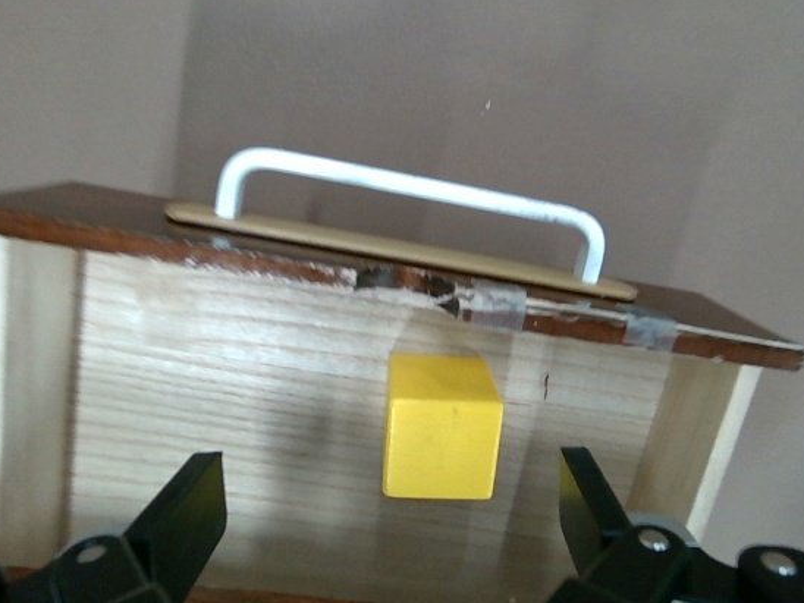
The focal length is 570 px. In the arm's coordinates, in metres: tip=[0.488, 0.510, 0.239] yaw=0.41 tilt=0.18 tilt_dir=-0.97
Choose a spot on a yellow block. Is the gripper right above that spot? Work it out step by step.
Yellow block: at (445, 404)
Where the gripper would land: (396, 306)
Error right in the image ≈ 0.020 m
Error up in the image ≈ -0.024 m
Image right, in the arm's axes = (cos(yaw), sin(yaw)) = (cos(0.41), sin(0.41)) = (0.917, 0.399)
Image up, in the arm's axes = (-sin(yaw), cos(yaw)) = (-0.399, 0.917)
Move = error right * image right + error up * image up = 0.020 * (0.917, 0.399) + (-0.024) * (-0.399, 0.917) = (0.028, -0.014) m
Goal = tip + move = (0.488, 0.510) + (0.028, -0.014) = (0.516, 0.496) m
Length of the move = sqrt(0.028^2 + (-0.014)^2) = 0.031 m
Lined up (within 0.02 m)? 0.031 >= 0.02, so no
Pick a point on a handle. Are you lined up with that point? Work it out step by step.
Handle: at (245, 162)
Where the gripper would land: (396, 306)
Error right in the image ≈ -0.058 m
Error up in the image ≈ 0.075 m
Image right, in the arm's axes = (cos(yaw), sin(yaw)) = (cos(0.41), sin(0.41)) = (0.917, 0.399)
Image up, in the arm's axes = (-sin(yaw), cos(yaw)) = (-0.399, 0.917)
Move = error right * image right + error up * image up = -0.058 * (0.917, 0.399) + 0.075 * (-0.399, 0.917) = (-0.083, 0.046) m
Goal = tip + move = (0.488, 0.510) + (-0.083, 0.046) = (0.405, 0.556) m
Length of the move = sqrt((-0.083)^2 + 0.046^2) = 0.095 m
Lined up (within 0.02 m)? 0.095 >= 0.02, so no
